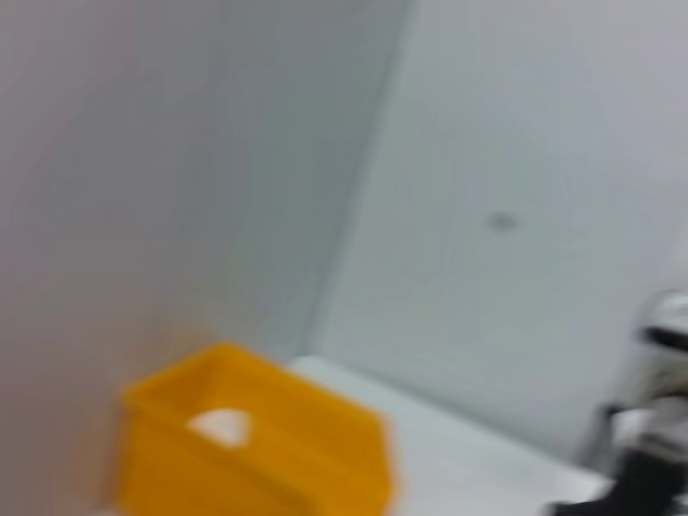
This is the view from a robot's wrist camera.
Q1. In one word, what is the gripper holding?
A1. Nothing

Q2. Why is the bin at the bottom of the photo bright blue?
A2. It isn't blue; it's orange-yellow.

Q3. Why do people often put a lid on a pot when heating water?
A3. A lid keeps the heat in, so the water boils sooner.

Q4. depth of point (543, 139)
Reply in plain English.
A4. Point (543, 139) appears at a camera distance of 78.9 centimetres.

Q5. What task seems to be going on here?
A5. The robot may be about to put something into a bin or take something out of it, though the photo doesn't make it clear.

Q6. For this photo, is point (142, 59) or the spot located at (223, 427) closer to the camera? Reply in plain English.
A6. Looking at point (142, 59) and the spot located at (223, 427), the camera sits closer to point (142, 59).

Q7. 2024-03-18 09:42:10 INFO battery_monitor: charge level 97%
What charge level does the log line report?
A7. The log line reports a charge level of 97%.

